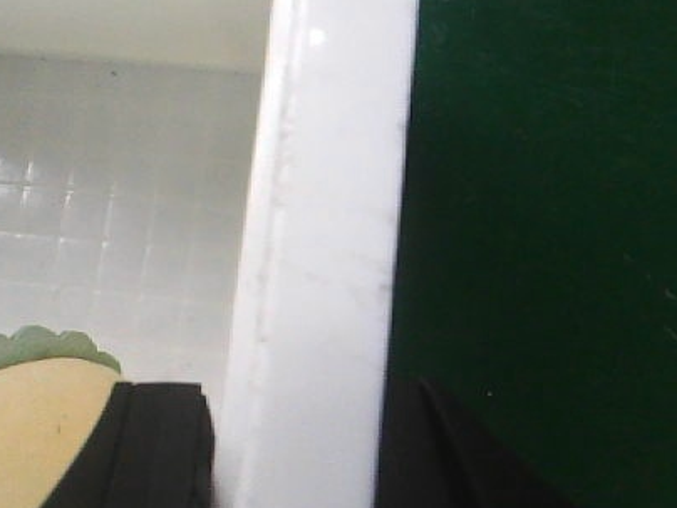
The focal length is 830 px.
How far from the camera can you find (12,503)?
0.806 ft

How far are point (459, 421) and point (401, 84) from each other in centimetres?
4.2

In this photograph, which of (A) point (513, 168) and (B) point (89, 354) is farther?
(A) point (513, 168)

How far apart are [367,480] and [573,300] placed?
23.5 cm

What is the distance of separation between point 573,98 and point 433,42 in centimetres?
6.2

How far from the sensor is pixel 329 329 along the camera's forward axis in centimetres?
9.3

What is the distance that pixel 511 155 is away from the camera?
0.34 meters

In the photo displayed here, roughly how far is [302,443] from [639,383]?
0.24 metres

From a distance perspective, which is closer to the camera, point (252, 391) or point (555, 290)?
point (252, 391)

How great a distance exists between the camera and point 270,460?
3.40 inches

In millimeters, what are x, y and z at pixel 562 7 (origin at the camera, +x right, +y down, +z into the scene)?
(95, -106, 361)

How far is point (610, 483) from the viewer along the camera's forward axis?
0.30 meters

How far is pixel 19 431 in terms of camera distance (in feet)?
0.84

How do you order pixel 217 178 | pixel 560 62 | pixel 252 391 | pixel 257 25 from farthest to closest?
pixel 560 62 > pixel 217 178 > pixel 257 25 > pixel 252 391

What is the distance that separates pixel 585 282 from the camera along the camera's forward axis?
30.9 cm

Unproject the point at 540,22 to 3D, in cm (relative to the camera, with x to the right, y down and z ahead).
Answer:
(8.5, -9.9, 35.8)

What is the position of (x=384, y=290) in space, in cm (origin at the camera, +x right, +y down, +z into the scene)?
(0.5, 0.4, 9.6)

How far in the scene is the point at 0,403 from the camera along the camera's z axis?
26.2 centimetres

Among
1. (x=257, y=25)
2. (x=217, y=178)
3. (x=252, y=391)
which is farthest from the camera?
(x=217, y=178)

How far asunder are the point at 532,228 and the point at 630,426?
3.09 inches

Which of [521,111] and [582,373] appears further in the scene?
[521,111]

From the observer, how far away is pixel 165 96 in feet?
1.04

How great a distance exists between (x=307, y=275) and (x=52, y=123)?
0.26m
